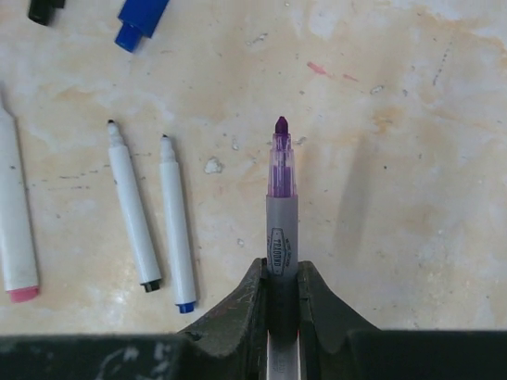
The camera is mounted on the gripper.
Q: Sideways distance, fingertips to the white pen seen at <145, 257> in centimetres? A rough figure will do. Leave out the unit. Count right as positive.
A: -7
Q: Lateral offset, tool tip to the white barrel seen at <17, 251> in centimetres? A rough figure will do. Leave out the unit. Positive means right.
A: -13
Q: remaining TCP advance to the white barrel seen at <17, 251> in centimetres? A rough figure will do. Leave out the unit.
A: 2
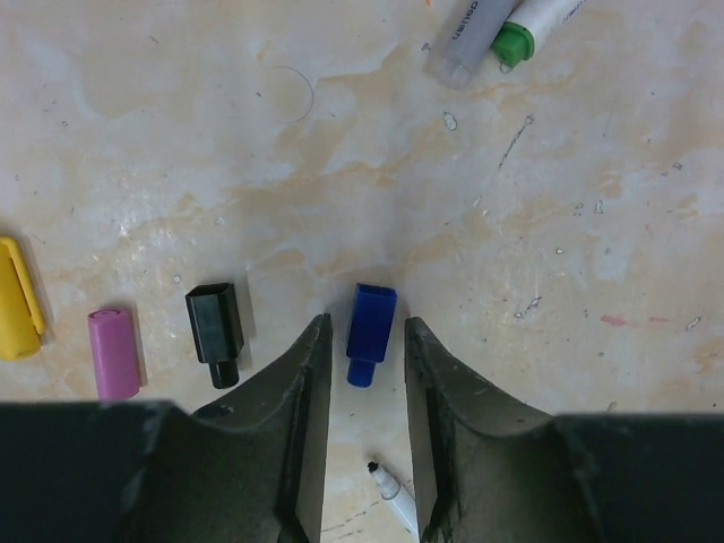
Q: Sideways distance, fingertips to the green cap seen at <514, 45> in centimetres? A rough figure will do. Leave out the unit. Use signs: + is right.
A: 4
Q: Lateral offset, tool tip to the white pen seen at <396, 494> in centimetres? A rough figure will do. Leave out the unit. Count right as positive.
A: 1
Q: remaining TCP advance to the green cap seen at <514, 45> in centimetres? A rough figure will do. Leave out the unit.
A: 5
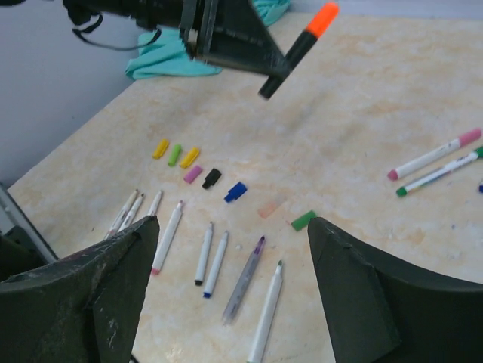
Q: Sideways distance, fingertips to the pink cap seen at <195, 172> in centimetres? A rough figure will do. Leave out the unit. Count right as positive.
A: -7
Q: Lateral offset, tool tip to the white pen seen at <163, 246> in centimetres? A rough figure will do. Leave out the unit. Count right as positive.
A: -10
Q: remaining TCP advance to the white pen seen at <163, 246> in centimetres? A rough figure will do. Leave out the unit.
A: 11
